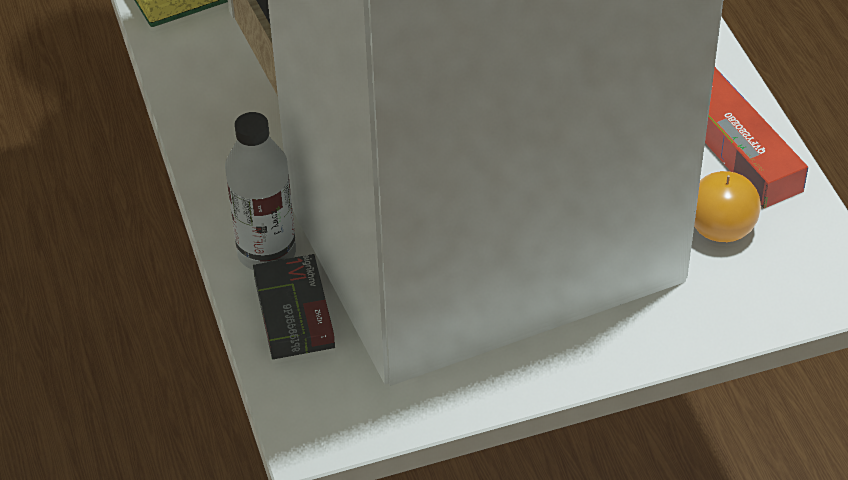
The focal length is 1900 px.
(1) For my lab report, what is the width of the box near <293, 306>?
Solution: ~0.06 m
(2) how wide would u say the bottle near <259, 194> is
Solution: ~0.05 m
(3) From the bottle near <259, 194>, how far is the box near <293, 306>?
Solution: ~0.11 m
